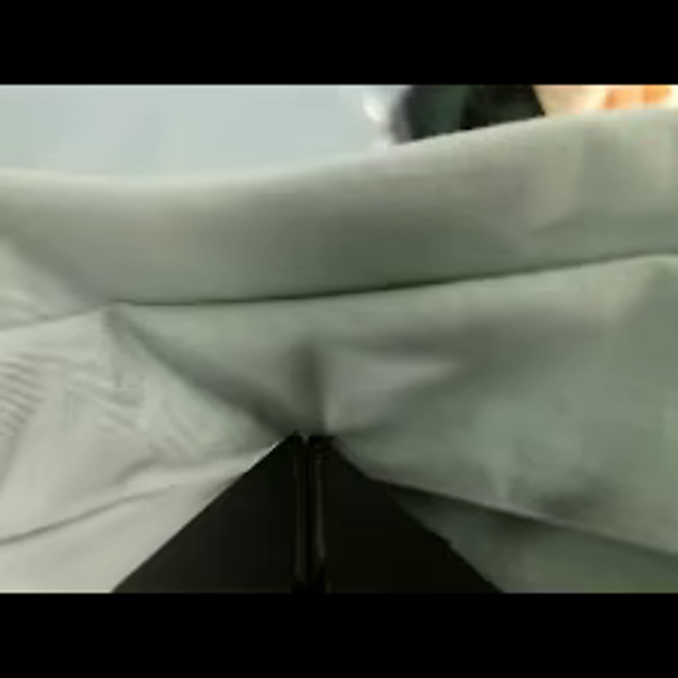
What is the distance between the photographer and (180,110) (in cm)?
20.9

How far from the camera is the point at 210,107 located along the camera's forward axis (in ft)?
0.714

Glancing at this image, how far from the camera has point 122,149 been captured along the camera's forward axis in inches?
7.76

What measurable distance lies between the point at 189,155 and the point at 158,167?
0.012 metres

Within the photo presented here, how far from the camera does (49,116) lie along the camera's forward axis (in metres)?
0.179

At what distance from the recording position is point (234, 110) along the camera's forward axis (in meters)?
0.225

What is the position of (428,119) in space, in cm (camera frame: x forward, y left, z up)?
(28.7, -4.4, 9.2)

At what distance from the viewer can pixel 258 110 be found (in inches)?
9.16

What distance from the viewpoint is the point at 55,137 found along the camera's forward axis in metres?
0.182

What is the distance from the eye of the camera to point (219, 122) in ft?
0.727

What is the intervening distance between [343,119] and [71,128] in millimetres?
112

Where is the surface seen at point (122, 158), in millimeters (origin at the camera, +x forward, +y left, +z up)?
(199, 53, 53)

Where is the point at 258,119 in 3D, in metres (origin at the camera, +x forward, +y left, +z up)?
(0.233, 0.018, 0.074)

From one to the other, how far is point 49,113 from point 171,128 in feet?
0.125

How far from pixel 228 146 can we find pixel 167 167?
0.024 metres

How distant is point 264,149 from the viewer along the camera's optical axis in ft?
0.782
